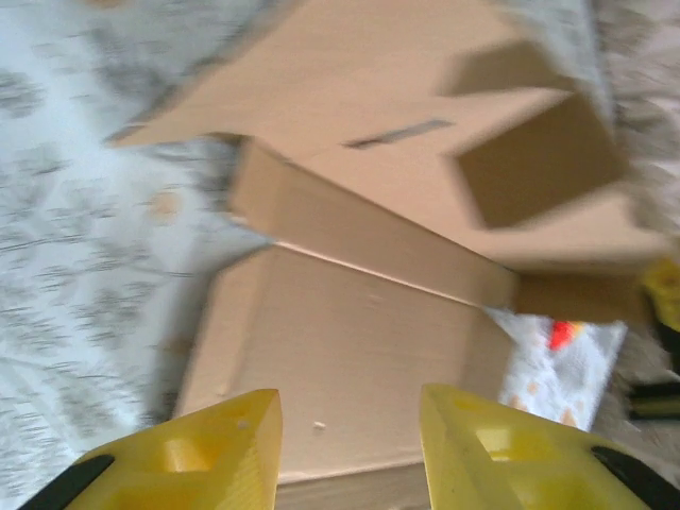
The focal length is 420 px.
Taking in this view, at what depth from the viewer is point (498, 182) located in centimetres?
23.1

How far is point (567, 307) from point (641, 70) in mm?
368

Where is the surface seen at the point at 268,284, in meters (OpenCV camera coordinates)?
(-0.048, 0.018, 0.263)

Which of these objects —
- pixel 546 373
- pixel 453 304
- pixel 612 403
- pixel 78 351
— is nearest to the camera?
pixel 78 351

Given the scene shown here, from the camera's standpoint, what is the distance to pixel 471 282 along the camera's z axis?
413mm

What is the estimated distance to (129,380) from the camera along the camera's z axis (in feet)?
0.708

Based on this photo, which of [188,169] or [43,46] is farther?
[188,169]

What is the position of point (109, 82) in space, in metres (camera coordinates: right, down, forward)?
(-0.108, -0.080, 0.190)

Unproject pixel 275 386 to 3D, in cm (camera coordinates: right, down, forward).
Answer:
(-4.6, 8.8, 27.9)

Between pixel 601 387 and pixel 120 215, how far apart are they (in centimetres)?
86.8

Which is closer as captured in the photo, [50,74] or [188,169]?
[50,74]

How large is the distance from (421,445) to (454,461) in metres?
0.373

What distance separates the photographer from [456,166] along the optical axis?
222 mm

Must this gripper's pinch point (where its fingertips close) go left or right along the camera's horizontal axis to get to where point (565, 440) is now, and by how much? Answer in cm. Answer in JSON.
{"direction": "right", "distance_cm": 3.4}

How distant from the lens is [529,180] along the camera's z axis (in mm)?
220

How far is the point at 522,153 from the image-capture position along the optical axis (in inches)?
7.69

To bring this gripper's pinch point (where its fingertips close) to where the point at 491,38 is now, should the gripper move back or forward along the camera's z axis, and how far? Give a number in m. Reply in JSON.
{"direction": "forward", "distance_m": 0.032}

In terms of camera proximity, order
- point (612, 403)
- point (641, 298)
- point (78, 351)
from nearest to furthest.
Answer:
point (78, 351) < point (641, 298) < point (612, 403)

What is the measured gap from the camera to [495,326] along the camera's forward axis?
46.3 cm

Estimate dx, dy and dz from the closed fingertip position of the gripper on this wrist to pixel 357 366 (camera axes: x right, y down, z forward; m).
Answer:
(0.009, 0.053, 0.234)

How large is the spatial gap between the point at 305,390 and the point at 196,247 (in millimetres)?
133

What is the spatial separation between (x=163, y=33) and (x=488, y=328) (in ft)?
1.314

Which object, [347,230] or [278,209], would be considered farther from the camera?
[347,230]

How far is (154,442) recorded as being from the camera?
6.8cm

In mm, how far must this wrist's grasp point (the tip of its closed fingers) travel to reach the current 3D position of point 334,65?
117

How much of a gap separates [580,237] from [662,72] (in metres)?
0.414

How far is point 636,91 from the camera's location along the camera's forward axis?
1.888 feet
